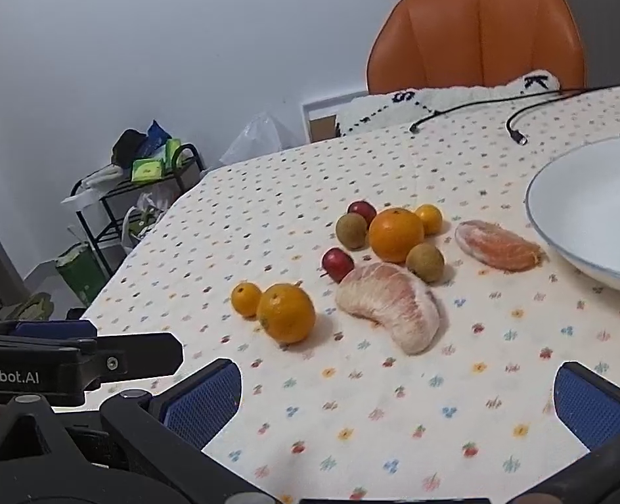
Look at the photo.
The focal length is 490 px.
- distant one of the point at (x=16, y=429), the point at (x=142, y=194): point at (x=142, y=194)
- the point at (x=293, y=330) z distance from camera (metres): 0.307
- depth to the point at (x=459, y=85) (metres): 0.985
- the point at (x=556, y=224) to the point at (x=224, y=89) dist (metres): 1.818
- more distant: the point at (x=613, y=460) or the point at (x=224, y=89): point at (x=224, y=89)
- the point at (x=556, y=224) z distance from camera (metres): 0.299
